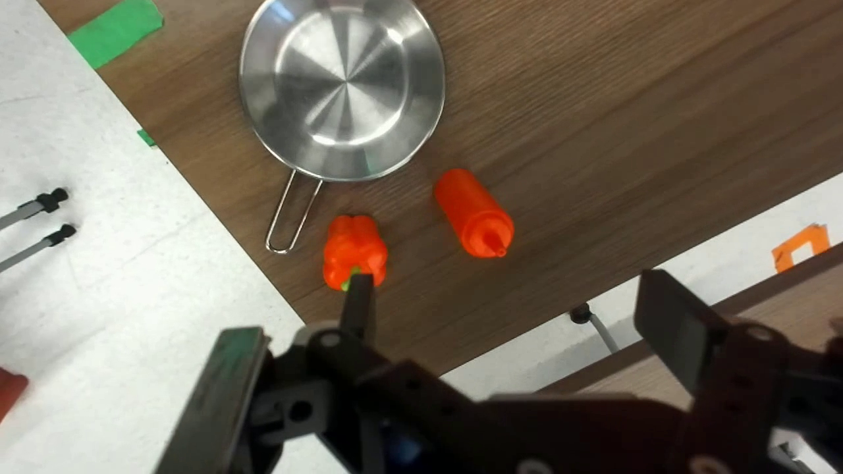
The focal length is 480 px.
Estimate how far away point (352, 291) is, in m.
0.140
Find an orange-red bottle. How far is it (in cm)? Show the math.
Position in the image: (481, 222)
Edges: (455, 231), (493, 198)
Size in the image = sqrt((493 - 455)^2 + (231 - 198)^2) = 50 px
Real size ≈ 3.5 cm
Depth = focal length * real size / size in the image = 480 * 3.5 / 50 = 33.6 cm
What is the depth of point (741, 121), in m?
0.404
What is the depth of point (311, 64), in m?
0.338
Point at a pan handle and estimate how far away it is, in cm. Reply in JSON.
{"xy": [276, 251], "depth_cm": 37.6}
